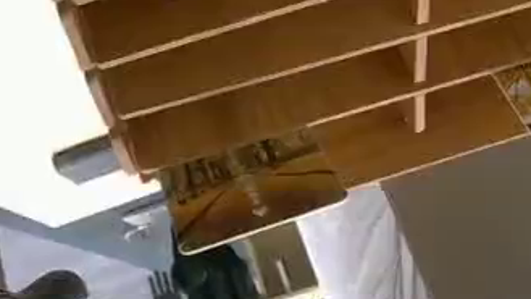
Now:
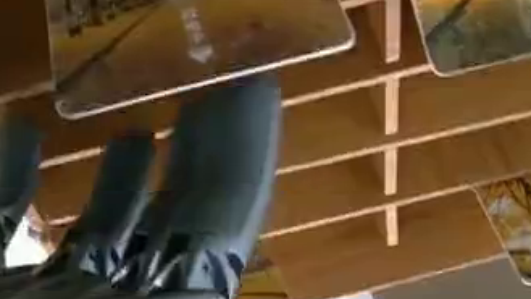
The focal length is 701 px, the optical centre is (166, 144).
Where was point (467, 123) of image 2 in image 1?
[489, 11]
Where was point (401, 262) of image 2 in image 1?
[428, 148]
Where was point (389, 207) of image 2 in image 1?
[418, 94]
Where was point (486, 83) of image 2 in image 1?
out of view
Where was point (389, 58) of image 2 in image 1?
out of view
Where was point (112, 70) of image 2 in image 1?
out of view
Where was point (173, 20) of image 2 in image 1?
out of view
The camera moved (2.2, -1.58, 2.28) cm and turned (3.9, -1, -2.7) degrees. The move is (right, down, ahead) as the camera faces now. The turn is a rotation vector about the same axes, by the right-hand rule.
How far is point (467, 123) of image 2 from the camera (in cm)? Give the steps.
Same point in image 1: (489, 11)
Lens distortion: small
Corrected for the turn = (489, 11) rotated by (-3.9, 1, 2.7) degrees = (505, 75)
Shift in y = 75 - 123 = -48 px
Pixels from centre = 75 - 144 = -69 px
Depth = (focal length · move down - pixels from centre · move ahead) / shift = (701 · (-1.58) - (-69) · 2.28) / (-48) = (-1107.58 - (-157.32)) / (-48) = -950.26 / (-48) = 19.8 cm
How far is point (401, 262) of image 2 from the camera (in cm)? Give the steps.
Same point in image 1: (428, 148)
Lens distortion: small
Corrected for the turn = (428, 148) rotated by (-3.9, 1, 2.7) degrees = (441, 209)
Shift in y = 209 - 262 = -53 px
Pixels from centre = 209 - 144 = 65 px
Depth = (focal length · move down - pixels from centre · move ahead) / shift = (701 · (-1.58) - 65 · 2.28) / (-53) = (-1107.58 - 148.2) / (-53) = -1255.78 / (-53) = 23.7 cm
